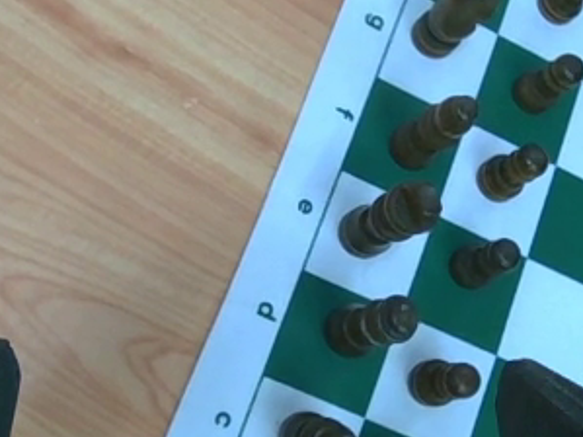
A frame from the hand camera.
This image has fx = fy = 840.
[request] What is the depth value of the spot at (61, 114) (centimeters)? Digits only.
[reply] 26.8
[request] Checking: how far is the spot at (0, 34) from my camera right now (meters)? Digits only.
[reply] 0.268
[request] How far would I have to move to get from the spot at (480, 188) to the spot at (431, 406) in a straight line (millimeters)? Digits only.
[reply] 79
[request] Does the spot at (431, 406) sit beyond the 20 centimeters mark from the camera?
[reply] Yep.
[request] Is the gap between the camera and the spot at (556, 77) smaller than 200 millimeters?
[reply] Nope.
